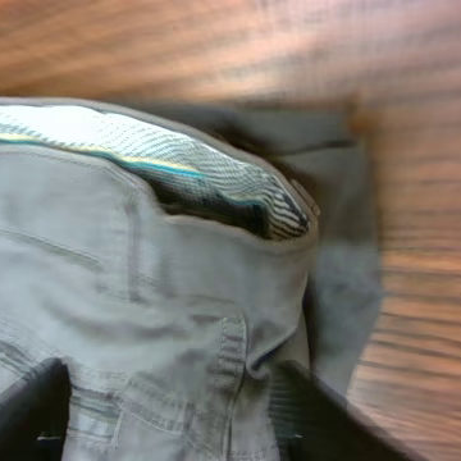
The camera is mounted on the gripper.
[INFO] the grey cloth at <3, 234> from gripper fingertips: 4.7 inches.
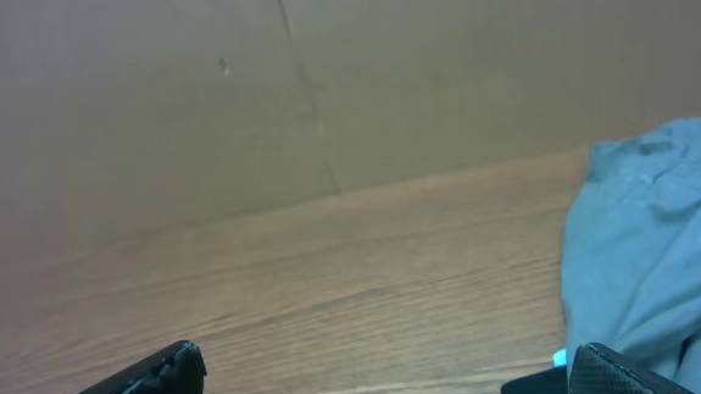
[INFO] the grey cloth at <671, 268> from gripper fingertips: 10.7 inches.
